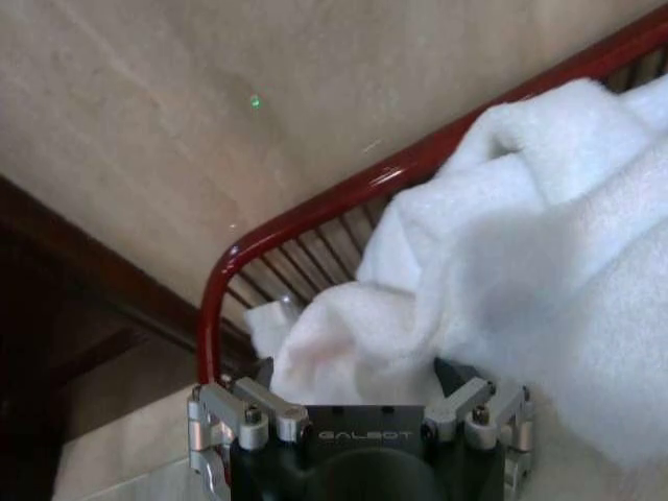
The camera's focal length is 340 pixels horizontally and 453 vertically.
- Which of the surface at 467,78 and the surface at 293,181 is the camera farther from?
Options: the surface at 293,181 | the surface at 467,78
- the surface at 293,181
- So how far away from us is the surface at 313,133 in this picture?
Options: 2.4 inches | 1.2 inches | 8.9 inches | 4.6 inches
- 8.9 inches
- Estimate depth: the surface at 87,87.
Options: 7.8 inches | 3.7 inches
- 7.8 inches
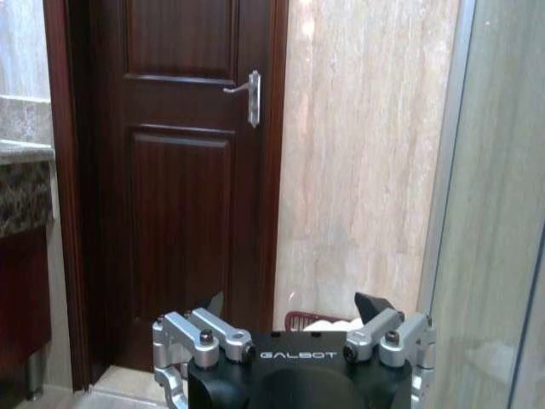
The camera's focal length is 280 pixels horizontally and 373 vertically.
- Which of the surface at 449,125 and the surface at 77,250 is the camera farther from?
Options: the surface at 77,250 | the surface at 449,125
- the surface at 77,250
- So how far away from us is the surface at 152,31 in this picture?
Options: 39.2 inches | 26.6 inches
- 39.2 inches
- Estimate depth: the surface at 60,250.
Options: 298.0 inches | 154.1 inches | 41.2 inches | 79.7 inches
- 41.2 inches
